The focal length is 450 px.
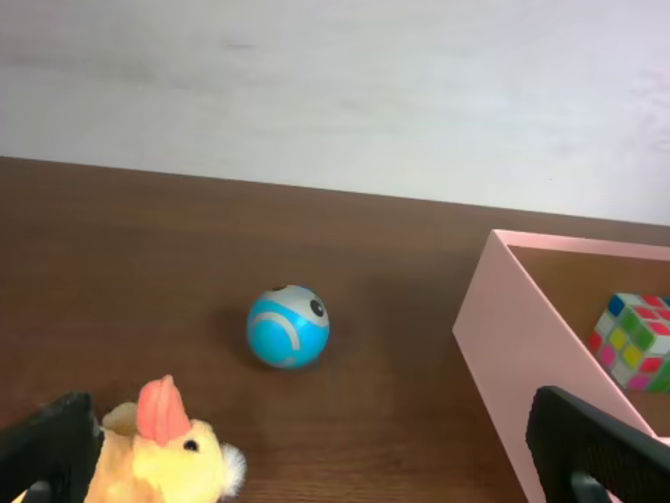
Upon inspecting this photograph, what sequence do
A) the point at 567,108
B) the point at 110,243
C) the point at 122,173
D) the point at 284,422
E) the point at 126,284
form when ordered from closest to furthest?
the point at 284,422, the point at 126,284, the point at 110,243, the point at 122,173, the point at 567,108

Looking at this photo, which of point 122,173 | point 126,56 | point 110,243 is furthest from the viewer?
point 122,173

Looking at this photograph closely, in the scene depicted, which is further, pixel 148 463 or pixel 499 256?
pixel 499 256

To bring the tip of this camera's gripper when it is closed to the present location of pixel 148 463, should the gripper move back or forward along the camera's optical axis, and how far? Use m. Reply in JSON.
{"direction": "forward", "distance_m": 0.114}

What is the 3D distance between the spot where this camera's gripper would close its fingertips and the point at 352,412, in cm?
22.3

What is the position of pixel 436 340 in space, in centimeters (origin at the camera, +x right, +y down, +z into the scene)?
(8.4, 7.4, 38.4)

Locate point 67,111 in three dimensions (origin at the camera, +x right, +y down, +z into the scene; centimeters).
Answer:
(-33.0, -17.3, 54.4)

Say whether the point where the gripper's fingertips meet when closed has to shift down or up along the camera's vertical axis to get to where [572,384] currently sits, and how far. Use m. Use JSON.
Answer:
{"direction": "down", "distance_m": 0.036}

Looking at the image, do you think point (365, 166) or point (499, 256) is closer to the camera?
point (499, 256)

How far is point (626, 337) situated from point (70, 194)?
56.4cm

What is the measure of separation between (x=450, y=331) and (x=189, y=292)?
0.228m

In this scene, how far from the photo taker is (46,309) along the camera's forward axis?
0.339 m

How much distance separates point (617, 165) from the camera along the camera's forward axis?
66.5 centimetres

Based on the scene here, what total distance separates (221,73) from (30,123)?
0.817ft

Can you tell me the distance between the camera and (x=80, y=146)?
0.567 meters

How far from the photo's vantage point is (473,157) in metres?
0.633

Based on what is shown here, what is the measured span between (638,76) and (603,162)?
118 millimetres

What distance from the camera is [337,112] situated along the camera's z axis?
581mm

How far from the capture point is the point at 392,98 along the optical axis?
580 millimetres

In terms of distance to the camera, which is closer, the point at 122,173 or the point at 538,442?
the point at 538,442

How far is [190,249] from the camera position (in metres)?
0.445

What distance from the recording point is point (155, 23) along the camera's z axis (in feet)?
1.664

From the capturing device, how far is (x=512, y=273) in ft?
1.026

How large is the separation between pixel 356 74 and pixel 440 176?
0.186 meters

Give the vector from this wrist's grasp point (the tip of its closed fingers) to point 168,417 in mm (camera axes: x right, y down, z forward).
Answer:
(-76, 45, 118)

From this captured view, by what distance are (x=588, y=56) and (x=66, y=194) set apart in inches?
25.77

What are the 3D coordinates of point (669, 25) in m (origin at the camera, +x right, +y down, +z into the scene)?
(0.414, -0.280, 0.572)
